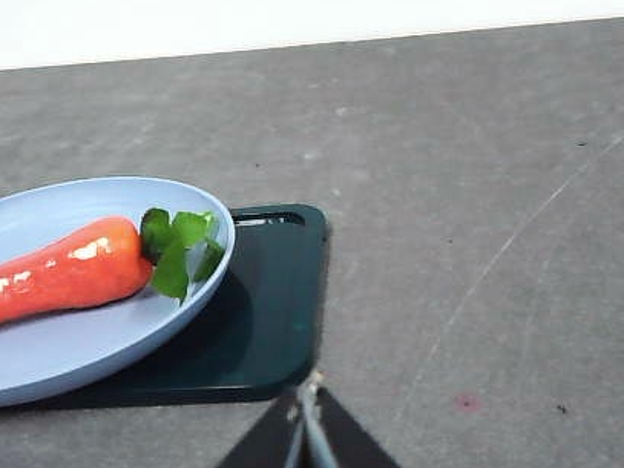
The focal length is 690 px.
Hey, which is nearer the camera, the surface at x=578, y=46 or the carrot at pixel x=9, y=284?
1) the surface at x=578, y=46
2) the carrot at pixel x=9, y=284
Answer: 2
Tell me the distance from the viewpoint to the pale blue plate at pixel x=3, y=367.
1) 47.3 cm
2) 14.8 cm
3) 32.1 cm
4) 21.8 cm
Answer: 3
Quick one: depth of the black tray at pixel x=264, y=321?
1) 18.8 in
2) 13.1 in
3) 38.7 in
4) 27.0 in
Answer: 2
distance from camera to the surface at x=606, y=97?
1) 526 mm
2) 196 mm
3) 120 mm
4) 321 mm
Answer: 1
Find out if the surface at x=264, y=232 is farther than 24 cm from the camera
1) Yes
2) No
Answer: 1
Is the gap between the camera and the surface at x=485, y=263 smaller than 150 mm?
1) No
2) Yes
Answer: 1
